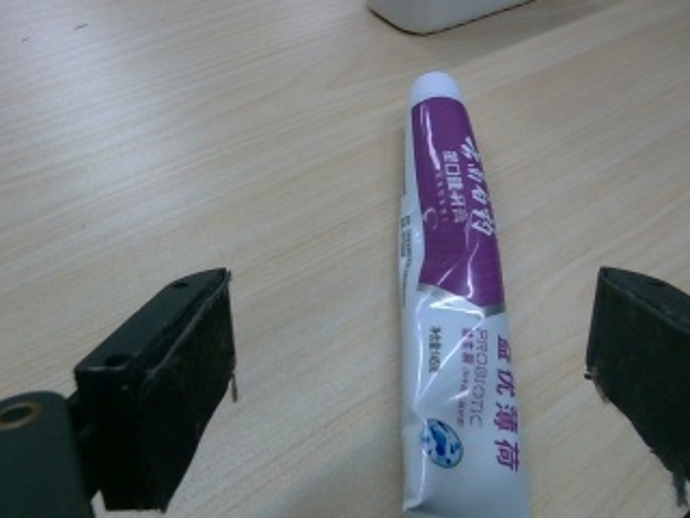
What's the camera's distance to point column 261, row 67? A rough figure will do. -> I'd estimate 28 cm.
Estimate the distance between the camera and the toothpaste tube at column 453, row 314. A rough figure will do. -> It's 14 cm away.
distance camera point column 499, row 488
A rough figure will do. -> 12 cm from the camera.
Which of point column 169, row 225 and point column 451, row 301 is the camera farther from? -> Point column 169, row 225 is farther.
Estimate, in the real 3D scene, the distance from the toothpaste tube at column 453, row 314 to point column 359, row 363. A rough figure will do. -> Looks like 4 cm.
